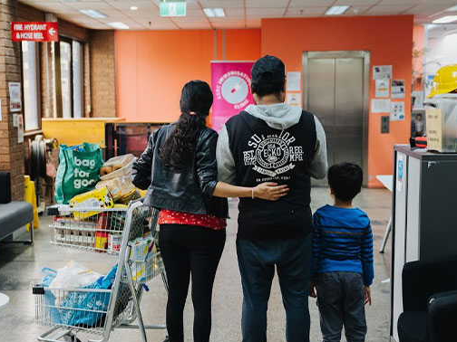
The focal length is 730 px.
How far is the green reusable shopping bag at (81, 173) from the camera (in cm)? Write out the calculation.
Edges: (65, 144), (65, 204)
True size ≈ 32.5 cm
Size in pixels = 204 − 144 = 60 px
Depth = focal length × true size ÷ size in pixels = 730 × 32.5 ÷ 60 = 395.4 cm
